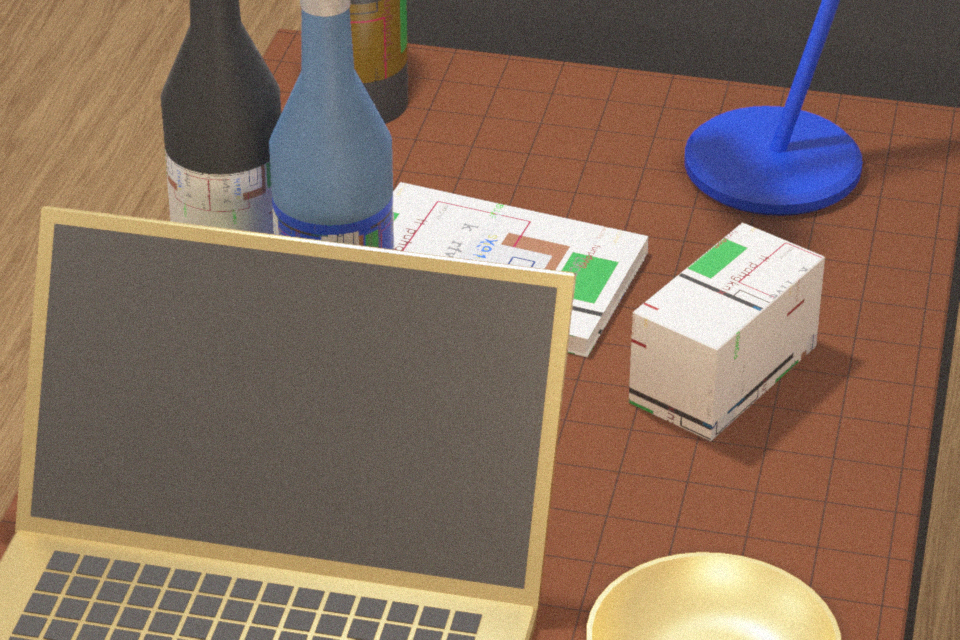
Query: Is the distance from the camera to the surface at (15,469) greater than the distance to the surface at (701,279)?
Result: yes
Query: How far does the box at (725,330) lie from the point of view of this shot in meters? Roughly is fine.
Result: Looks like 1.6 m.
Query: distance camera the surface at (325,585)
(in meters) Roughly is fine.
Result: The depth is 1.5 m.
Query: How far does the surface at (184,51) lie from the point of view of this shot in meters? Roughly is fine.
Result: Roughly 1.6 m.
